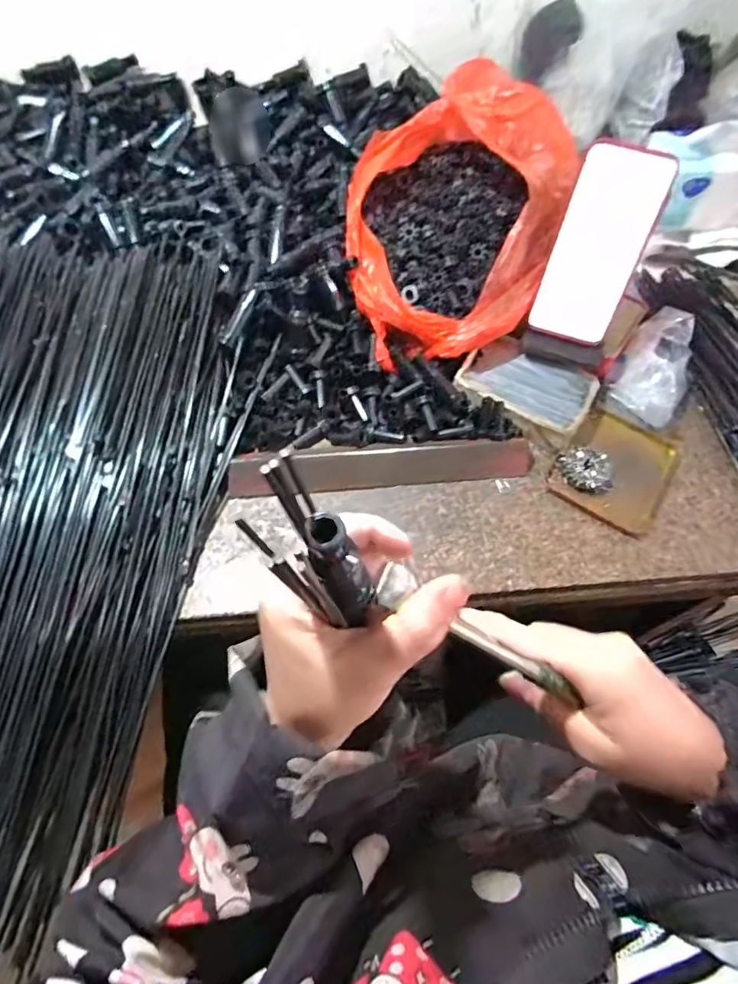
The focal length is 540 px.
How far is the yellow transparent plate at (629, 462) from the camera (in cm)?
53.2
